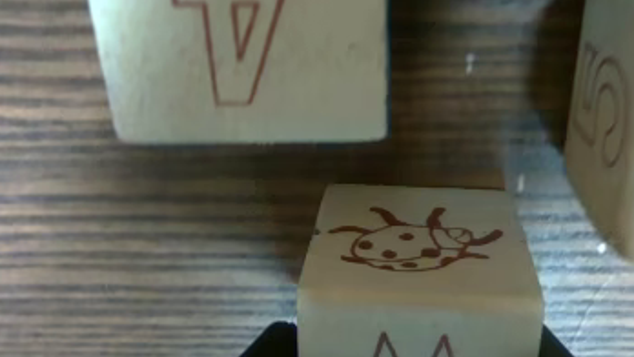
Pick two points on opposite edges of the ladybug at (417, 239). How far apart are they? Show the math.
Physical size ≈ 2.0 cm
Opposite edges: (356, 239), (496, 239)
Size in the image = 496 - 356 = 140 px
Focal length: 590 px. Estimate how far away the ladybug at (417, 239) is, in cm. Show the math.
Distance = focal length * physical size / size in the image = 590 * 2.0 / 140 = 8.4 cm
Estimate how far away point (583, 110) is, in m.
0.085
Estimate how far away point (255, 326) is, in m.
0.112
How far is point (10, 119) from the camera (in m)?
0.096
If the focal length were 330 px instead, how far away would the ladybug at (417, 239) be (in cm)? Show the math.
Distance = focal length * physical size / size in the image = 330 * 2.0 / 140 = 4.7 cm
